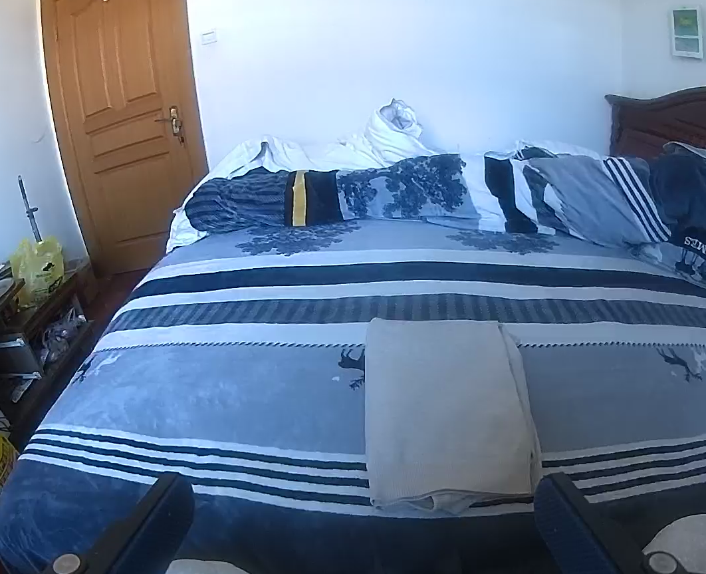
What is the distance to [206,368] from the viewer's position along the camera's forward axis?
674 mm

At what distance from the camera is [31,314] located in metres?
1.297

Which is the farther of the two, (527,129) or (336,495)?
(527,129)

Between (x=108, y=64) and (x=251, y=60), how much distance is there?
2.900 ft

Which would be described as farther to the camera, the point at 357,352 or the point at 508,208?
the point at 508,208

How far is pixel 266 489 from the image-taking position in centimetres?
44.9

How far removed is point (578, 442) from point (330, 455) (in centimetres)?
34.0

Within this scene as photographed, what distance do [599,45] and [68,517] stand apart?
278.9 cm

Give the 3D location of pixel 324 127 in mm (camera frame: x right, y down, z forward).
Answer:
(-154, -851, 2059)

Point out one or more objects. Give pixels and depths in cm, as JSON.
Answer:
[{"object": "folded beige garment", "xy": [447, 412], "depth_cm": 49.4}, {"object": "blue striped bed", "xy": [251, 390], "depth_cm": 61.7}, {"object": "wooden door", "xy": [125, 104], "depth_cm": 194.1}]

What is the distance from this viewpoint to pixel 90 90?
186.9cm

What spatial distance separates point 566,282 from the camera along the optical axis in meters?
0.861

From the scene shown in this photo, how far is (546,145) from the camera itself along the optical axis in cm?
154.4

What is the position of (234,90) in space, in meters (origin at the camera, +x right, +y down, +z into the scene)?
(-0.626, -1.069, 1.956)

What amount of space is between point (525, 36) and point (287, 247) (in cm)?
176.7

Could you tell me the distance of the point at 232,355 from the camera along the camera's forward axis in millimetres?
703

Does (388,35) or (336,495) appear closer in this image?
(336,495)

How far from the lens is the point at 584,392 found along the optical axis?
0.548 m
